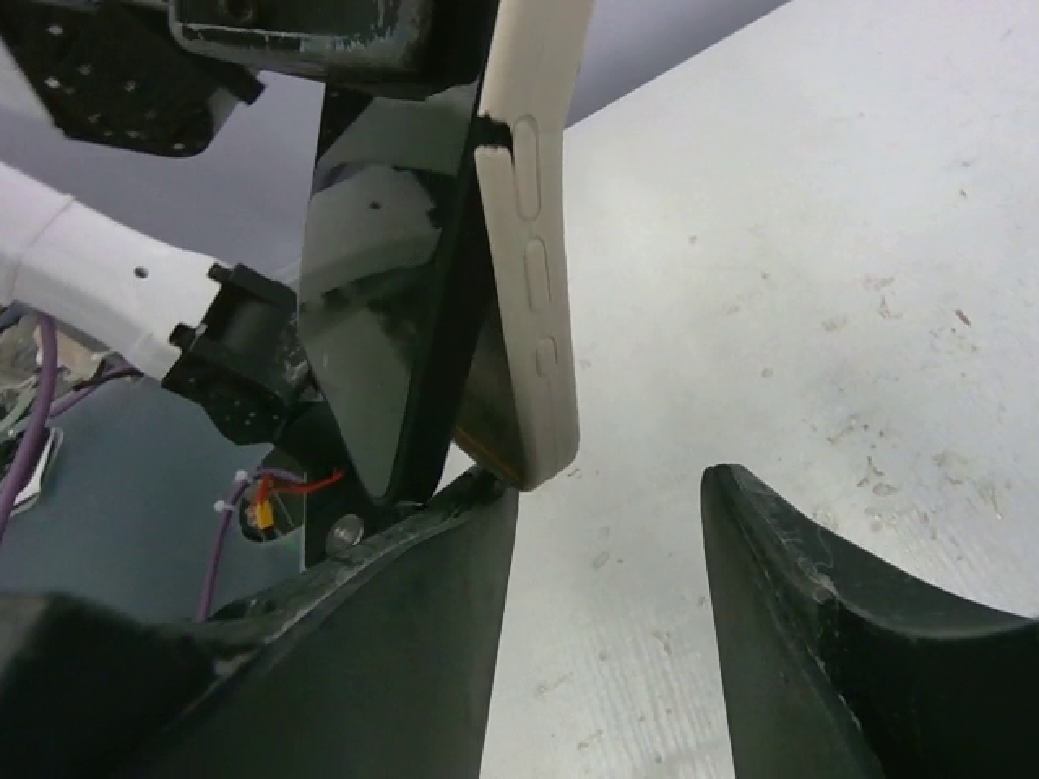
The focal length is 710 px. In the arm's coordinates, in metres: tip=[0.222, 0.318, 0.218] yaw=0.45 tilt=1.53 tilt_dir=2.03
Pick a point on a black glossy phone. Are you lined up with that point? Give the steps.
Black glossy phone: pixel (364, 309)
Where the gripper would land if lowered vertically: (607, 474)
Gap right in the picture ≈ -0.018 m
Gap up in the picture ≈ 0.006 m
Picture right, in the arm's axes = (cos(yaw), sin(yaw)) = (cos(0.45), sin(0.45)) = (0.900, 0.435)
Picture up, in the arm's axes = (-sin(yaw), cos(yaw)) = (-0.435, 0.900)
Move = gap right * picture right + gap up * picture up = -0.018 * (0.900, 0.435) + 0.006 * (-0.435, 0.900) = (-0.019, -0.002) m
Goal = tip + move = (0.222, 0.318) + (-0.019, -0.002) = (0.203, 0.316) m
Distance to move = sqrt((-0.019)^2 + (-0.002)^2) = 0.019 m
Lined up (within 0.02 m)? 0.019 < 0.02, so yes
